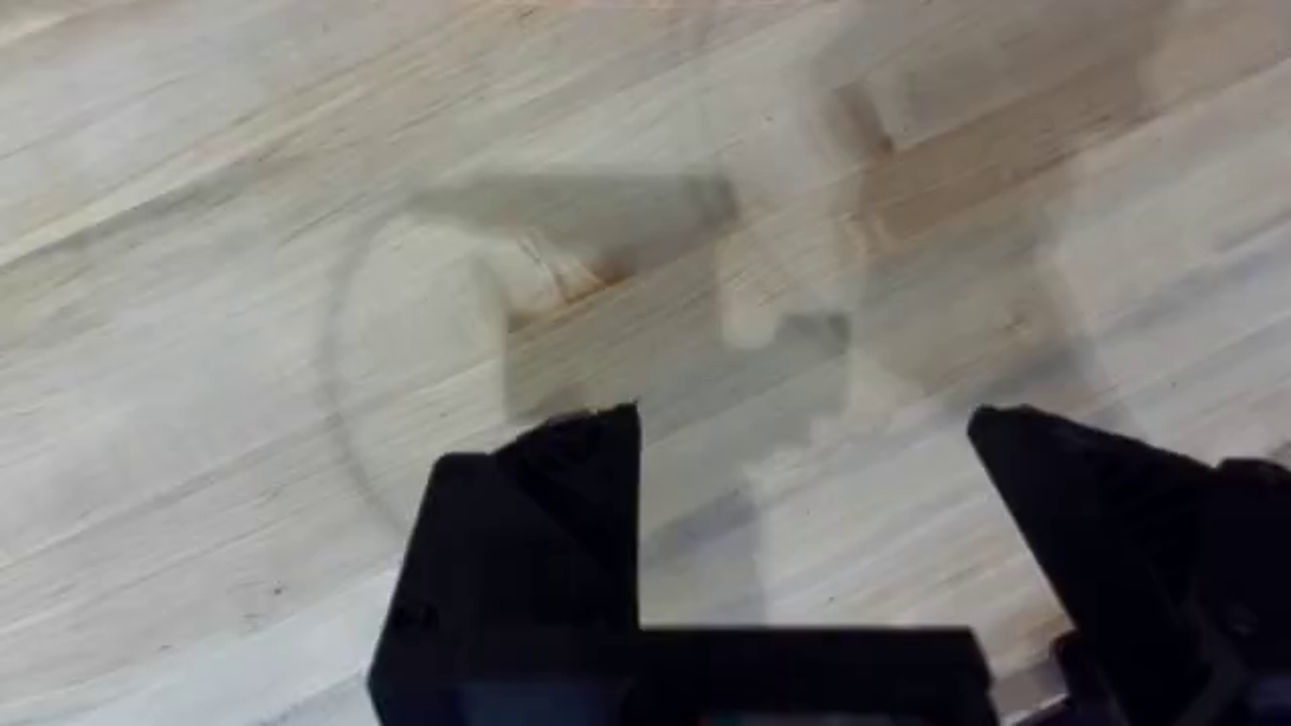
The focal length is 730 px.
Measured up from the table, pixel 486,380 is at 0 cm.
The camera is 41 cm above the table.
